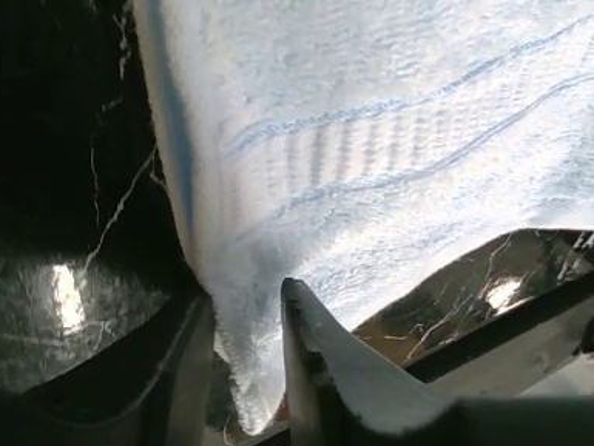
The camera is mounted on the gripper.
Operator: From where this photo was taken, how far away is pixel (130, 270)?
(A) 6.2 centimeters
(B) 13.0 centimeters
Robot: B
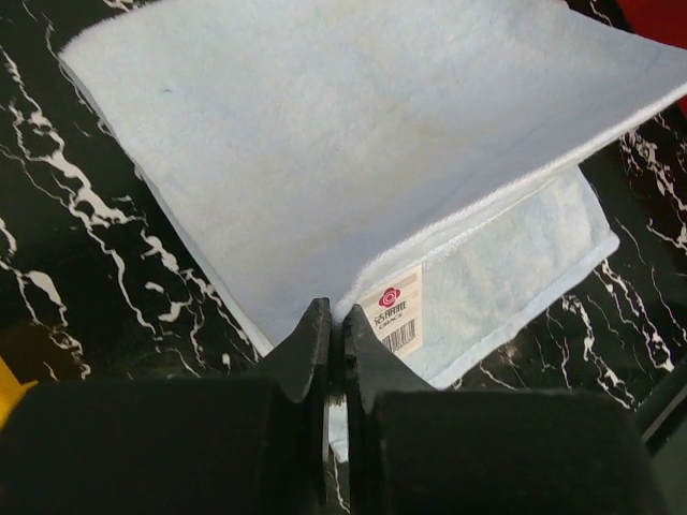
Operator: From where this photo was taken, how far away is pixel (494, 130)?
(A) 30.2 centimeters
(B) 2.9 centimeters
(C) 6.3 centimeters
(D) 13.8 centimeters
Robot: A
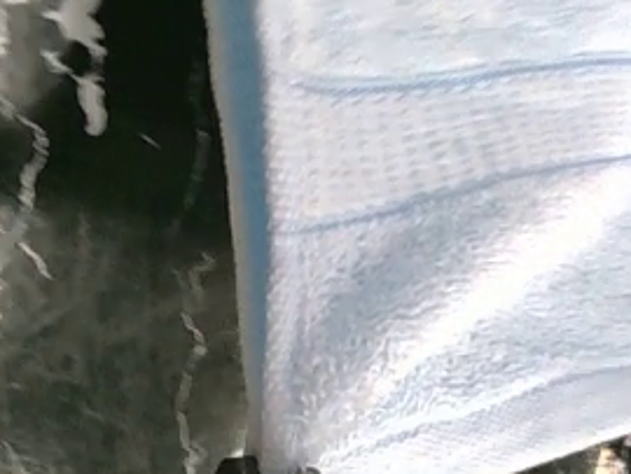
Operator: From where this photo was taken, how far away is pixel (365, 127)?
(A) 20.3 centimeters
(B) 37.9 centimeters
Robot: A
